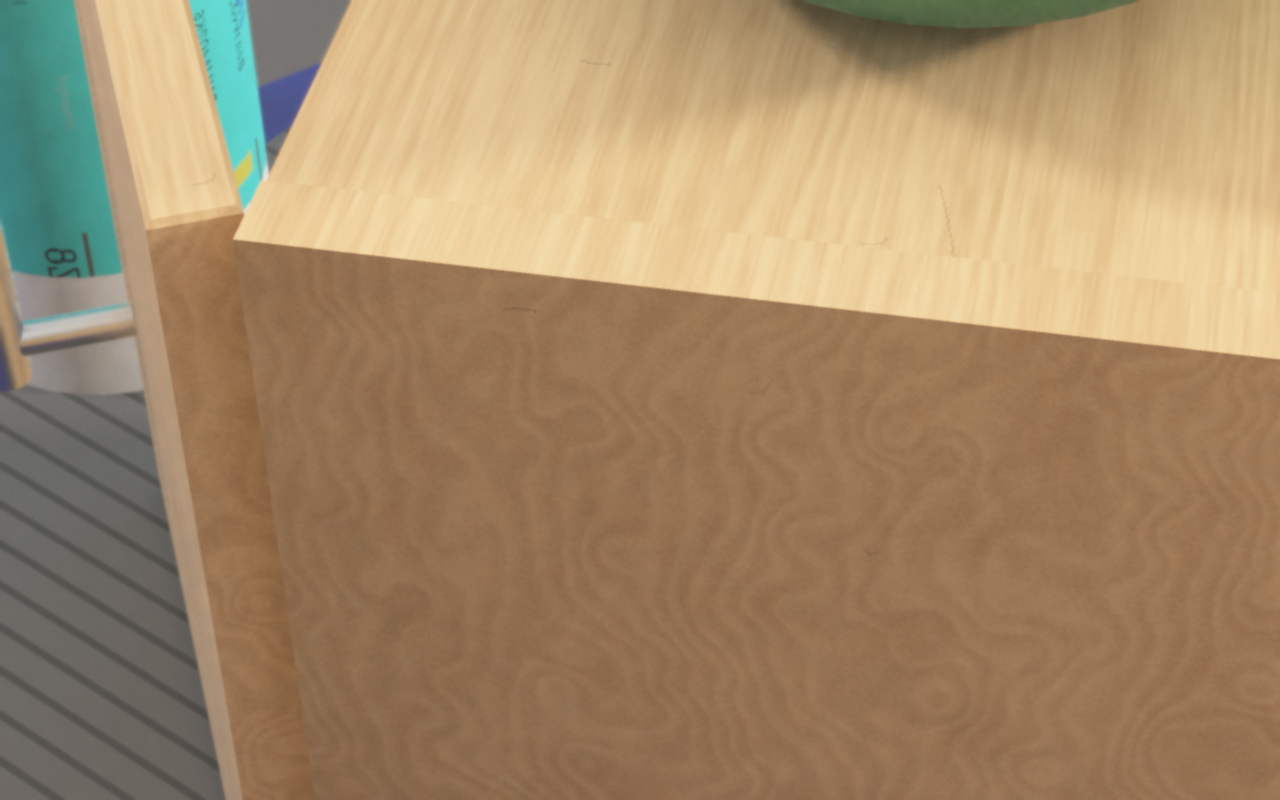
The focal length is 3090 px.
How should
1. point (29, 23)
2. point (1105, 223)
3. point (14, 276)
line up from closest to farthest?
1. point (1105, 223)
2. point (29, 23)
3. point (14, 276)

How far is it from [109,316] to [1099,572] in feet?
1.07

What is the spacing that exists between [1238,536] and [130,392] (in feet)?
1.43

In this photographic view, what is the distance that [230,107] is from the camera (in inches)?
30.68

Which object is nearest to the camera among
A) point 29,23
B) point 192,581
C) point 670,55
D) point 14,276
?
point 670,55

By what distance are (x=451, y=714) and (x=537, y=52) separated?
0.11 m

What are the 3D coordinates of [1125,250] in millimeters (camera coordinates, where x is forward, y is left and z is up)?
(426, -67, 21)

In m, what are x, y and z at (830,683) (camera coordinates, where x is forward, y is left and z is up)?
(0.468, -0.029, -0.043)

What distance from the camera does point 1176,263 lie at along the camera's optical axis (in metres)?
0.42

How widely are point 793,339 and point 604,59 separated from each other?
0.06m

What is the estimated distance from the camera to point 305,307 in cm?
43.8

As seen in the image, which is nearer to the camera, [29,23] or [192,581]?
[192,581]

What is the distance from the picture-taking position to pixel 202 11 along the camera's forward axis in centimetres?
75.3

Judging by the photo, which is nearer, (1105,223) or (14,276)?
(1105,223)

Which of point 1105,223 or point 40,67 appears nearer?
point 1105,223

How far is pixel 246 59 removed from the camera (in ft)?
2.57

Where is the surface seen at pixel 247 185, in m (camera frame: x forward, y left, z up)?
(0.799, 0.101, 0.055)

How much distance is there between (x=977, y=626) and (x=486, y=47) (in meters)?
0.11

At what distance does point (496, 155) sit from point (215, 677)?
146 millimetres

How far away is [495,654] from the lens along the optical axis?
0.48 meters

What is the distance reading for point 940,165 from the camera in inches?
17.36

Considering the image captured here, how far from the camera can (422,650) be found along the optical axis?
482mm

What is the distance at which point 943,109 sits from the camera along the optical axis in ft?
1.48
